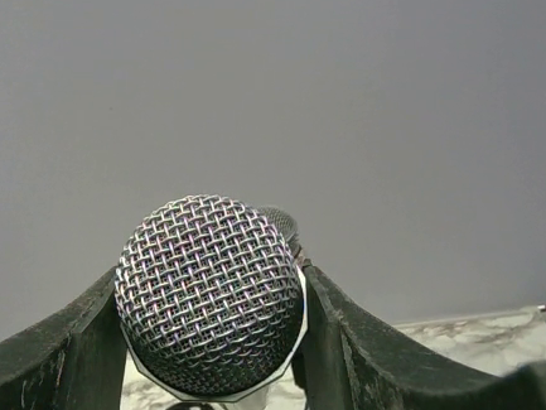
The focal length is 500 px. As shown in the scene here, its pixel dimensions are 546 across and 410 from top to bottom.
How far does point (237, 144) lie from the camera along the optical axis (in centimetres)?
75.0

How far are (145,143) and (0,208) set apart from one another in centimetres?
30.7

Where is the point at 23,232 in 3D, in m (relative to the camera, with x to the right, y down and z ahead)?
(-0.448, 0.050, 0.856)

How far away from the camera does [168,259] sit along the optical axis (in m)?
0.107

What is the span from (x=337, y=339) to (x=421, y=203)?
0.722 metres

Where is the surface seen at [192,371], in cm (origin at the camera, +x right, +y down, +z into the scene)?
(-1.8, 3.6, 10.7)

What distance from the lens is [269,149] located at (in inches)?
29.59

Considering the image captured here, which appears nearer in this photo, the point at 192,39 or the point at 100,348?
the point at 100,348

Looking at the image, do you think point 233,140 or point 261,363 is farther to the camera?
point 233,140

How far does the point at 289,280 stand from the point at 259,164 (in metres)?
0.657

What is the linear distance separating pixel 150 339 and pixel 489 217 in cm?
77.7

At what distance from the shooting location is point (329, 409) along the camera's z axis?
0.108 metres

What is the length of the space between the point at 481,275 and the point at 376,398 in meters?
0.850

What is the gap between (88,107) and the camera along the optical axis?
0.731 metres

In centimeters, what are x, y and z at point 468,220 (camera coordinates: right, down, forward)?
(30.5, 2.4, 79.7)

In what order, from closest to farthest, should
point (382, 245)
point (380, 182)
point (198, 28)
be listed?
point (198, 28) < point (380, 182) < point (382, 245)

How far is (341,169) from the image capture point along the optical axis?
763mm

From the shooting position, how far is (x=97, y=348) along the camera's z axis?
4.16 inches

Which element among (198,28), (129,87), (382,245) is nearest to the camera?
(198,28)

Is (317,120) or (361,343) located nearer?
(361,343)

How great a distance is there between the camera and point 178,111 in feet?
2.386

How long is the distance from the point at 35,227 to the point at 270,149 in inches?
17.49

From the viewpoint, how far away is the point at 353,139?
2.419 ft
